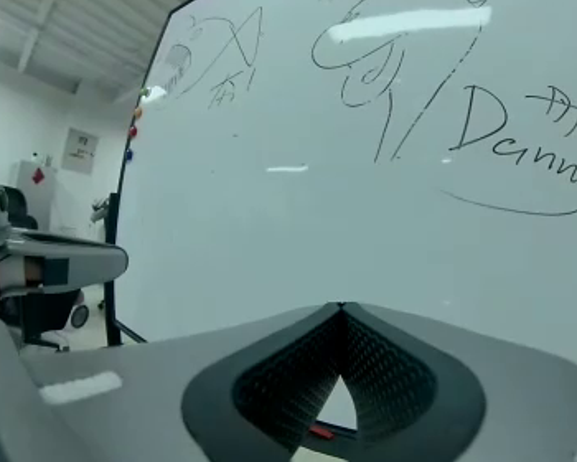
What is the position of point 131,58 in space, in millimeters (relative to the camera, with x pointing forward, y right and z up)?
(2439, -2027, 1937)

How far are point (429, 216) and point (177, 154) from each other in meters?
0.461

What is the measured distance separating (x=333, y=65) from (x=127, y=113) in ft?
13.274

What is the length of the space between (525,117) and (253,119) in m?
0.381

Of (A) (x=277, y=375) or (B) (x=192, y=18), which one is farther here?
(B) (x=192, y=18)

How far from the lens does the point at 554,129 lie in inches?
6.30

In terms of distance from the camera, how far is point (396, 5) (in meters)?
0.249

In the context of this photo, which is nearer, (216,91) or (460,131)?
(460,131)

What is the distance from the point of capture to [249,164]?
374 millimetres

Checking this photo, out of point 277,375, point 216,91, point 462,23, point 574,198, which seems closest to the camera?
point 277,375

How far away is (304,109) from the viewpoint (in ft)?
1.073

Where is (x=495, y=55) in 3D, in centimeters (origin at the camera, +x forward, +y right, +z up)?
(18.7, 24.6, 21.0)

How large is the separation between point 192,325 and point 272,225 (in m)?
0.245

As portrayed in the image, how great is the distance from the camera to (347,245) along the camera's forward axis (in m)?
0.294

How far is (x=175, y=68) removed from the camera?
515 millimetres

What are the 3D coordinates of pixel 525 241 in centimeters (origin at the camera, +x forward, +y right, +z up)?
(18.9, 24.1, -2.3)

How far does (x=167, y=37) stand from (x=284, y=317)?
2.676 feet

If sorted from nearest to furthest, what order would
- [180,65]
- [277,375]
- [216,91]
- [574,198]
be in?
[277,375], [574,198], [216,91], [180,65]

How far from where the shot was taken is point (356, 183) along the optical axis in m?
0.287

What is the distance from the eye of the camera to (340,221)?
298mm

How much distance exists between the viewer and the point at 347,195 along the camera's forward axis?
0.963 ft

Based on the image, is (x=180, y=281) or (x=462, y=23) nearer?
(x=462, y=23)

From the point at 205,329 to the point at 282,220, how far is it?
23.6cm
